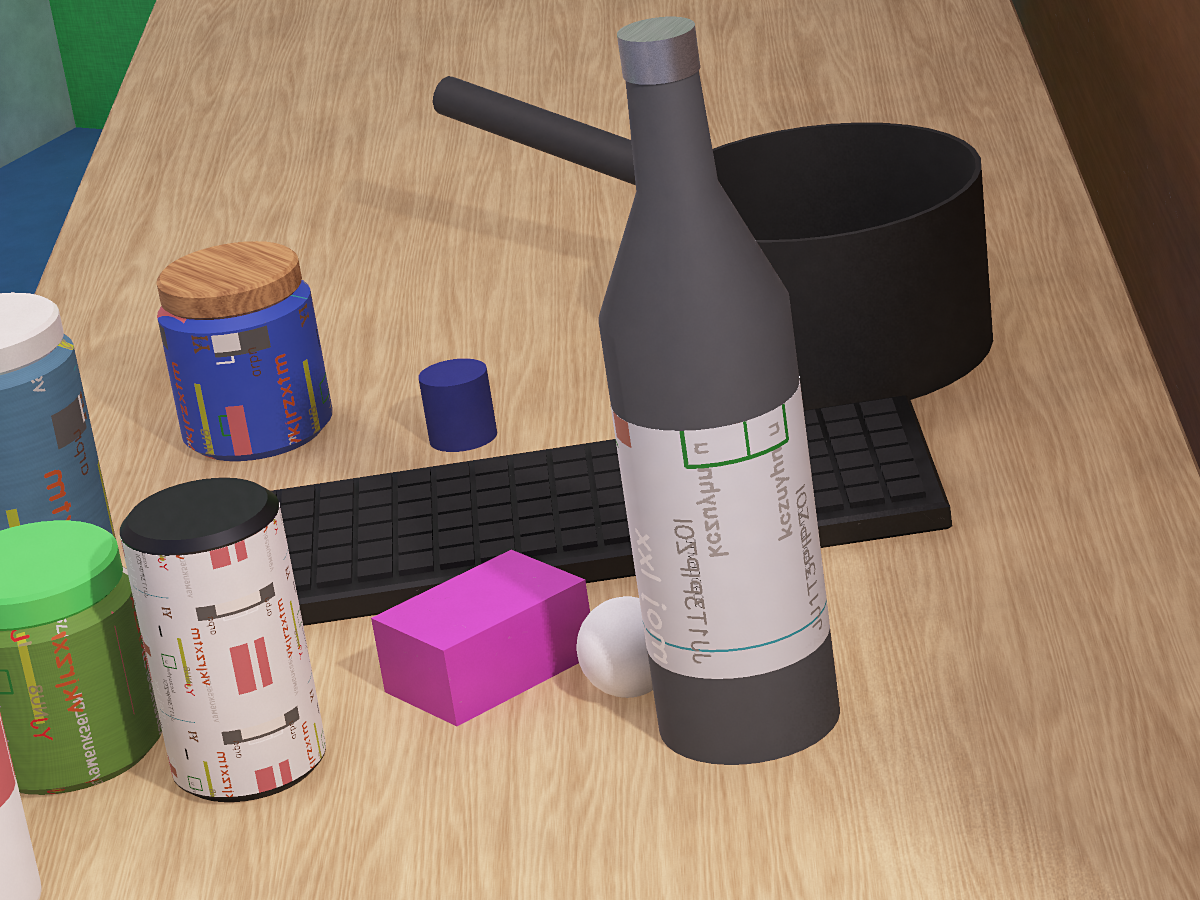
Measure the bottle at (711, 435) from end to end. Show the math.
Actual size ≈ 30.6 cm
Edge pixels: (651, 18), (759, 762)
Size in the image = √((759 - 651)² + (762 - 18)²) = 752 px
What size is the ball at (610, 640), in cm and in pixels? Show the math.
Actual size ≈ 4.0 cm
Edge pixels: (604, 602), (619, 696)
Size in the image = √((619 - 604)² + (696 - 602)²) = 95 px
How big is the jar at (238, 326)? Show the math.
Actual size ≈ 11.5 cm
Edge pixels: (222, 244), (264, 457)
Size in the image = √((264 - 222)² + (457 - 244)²) = 217 px
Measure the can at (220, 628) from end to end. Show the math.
Actual size ≈ 13.4 cm
Edge pixels: (191, 481), (255, 799)
Size in the image = √((255 - 191)² + (799 - 481)²) = 324 px
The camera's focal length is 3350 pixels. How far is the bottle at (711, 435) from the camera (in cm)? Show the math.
Depth = focal length · actual size / size in the image = 3350 · 30.6 / 752 = 136.3 cm
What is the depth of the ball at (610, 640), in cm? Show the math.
Depth = focal length · actual size / size in the image = 3350 · 4.0 / 95 = 141.1 cm
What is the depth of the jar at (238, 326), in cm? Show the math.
Depth = focal length · actual size / size in the image = 3350 · 11.5 / 217 = 177.5 cm
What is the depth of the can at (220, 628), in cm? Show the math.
Depth = focal length · actual size / size in the image = 3350 · 13.4 / 324 = 138.5 cm
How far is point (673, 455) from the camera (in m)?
1.311
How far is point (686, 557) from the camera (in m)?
1.329
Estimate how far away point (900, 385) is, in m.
1.668
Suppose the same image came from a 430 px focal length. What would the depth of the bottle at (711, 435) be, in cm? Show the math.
Depth = focal length · actual size / size in the image = 430 · 30.6 / 752 = 17.5 cm
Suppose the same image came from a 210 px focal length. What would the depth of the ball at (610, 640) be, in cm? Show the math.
Depth = focal length · actual size / size in the image = 210 · 4.0 / 95 = 8.8 cm
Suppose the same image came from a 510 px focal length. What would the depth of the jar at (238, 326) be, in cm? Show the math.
Depth = focal length · actual size / size in the image = 510 · 11.5 / 217 = 27.0 cm
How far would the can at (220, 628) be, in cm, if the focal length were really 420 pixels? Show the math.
Depth = focal length · actual size / size in the image = 420 · 13.4 / 324 = 17.4 cm
